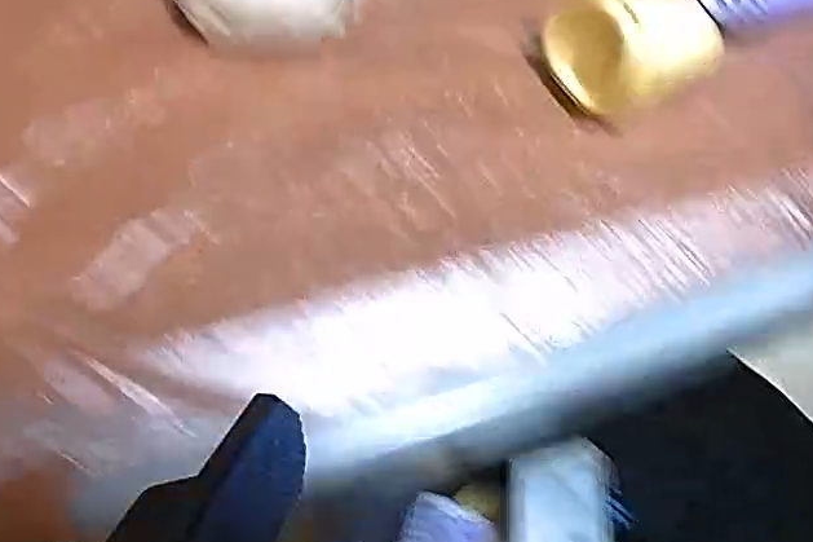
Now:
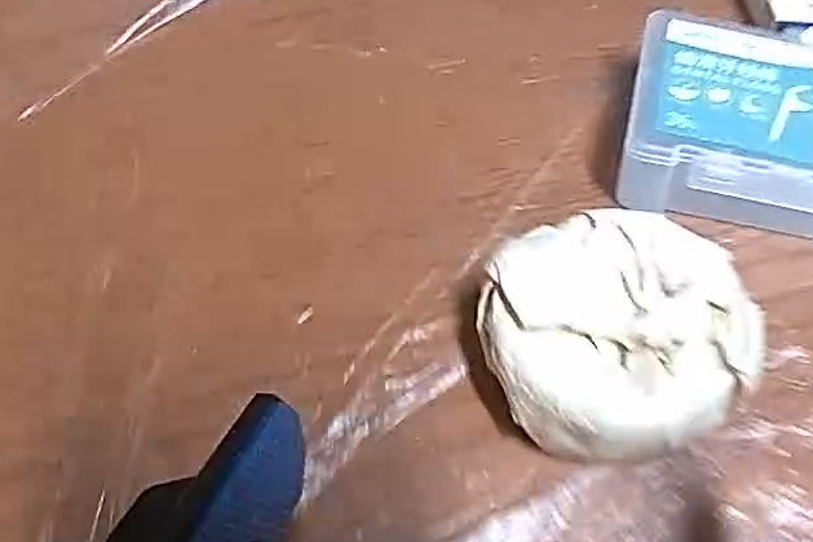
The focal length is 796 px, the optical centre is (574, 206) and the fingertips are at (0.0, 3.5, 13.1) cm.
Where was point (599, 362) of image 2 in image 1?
out of view
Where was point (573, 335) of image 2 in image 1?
out of view
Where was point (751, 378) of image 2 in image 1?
out of view
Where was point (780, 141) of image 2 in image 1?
out of view
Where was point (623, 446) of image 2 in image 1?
[253, 25]
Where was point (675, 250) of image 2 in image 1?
out of view
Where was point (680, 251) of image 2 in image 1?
out of view
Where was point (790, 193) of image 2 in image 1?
out of view
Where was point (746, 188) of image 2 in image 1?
out of view
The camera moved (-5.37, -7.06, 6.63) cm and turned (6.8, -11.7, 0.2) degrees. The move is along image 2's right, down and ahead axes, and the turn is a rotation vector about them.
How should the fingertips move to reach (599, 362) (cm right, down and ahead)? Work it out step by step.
In image 1: out of view, so can't triangulate
Estimated depth ≈ 14.9 cm
Right of the camera = (x − centre x) × depth / focal length = (599 − 574) × 14.9 / 796 = 0.5 cm
Down from the camera = (y − centre y) × depth / focal length = (362 − 206) × 14.9 / 796 = 2.9 cm
From the fingertips = (right, down, depth) − fingertips = (0.5, 2.9, 14.9) − (0.0, 3.5, 13.1) = (0.5, -0.6, 1.8) cm
Between the fingers? no
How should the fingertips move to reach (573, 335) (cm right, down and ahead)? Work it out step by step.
In image 1: out of view, so can't triangulate
Estimated depth ≈ 15.0 cm
Right of the camera = (x − centre x) × depth / focal length = (573 − 574) × 15.0 / 796 = 0.0 cm
Down from the camera = (y − centre y) × depth / focal length = (335 − 206) × 15.0 / 796 = 2.4 cm
From the fingertips = (right, down, depth) − fingertips = (0.0, 2.4, 15.0) − (0.0, 3.5, 13.1) = (0.0, -1.1, 1.9) cm
Between the fingers? no
